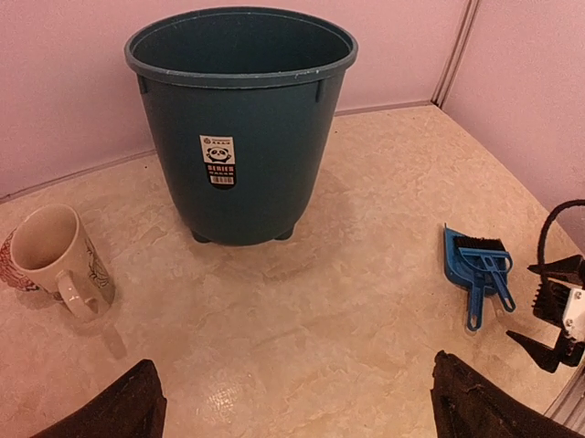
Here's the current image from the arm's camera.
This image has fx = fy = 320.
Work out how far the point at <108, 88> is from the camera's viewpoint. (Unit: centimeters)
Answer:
around 46.1 centimeters
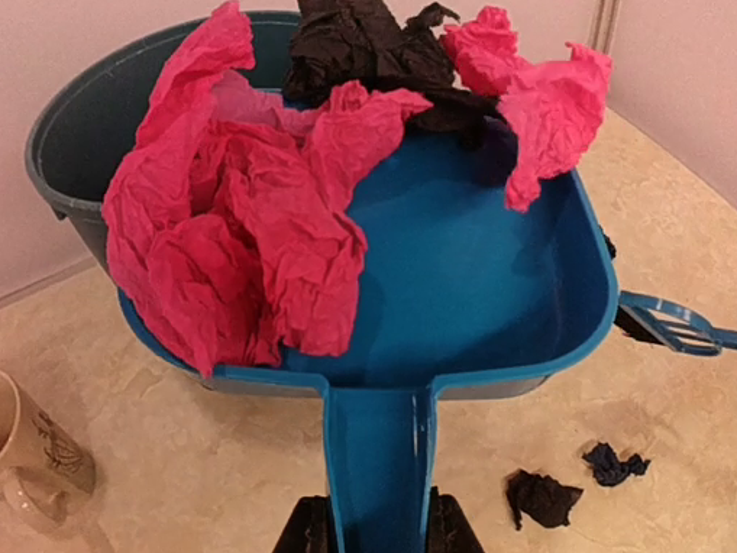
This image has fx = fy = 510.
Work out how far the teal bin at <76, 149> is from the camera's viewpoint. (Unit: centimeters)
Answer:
around 33.4 centimeters
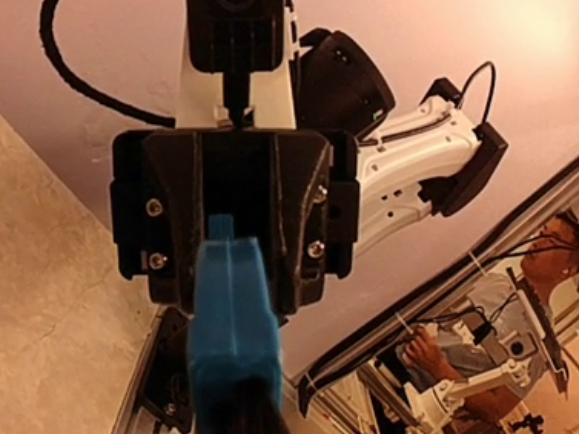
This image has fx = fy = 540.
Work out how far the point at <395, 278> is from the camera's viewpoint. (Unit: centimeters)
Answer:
around 83.2 centimeters
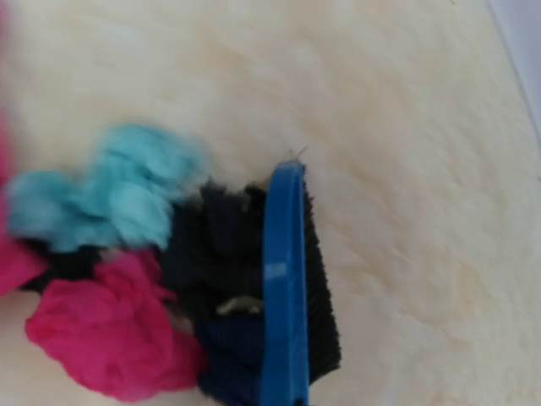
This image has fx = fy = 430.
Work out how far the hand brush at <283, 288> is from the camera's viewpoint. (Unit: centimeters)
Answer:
around 12.1 centimeters
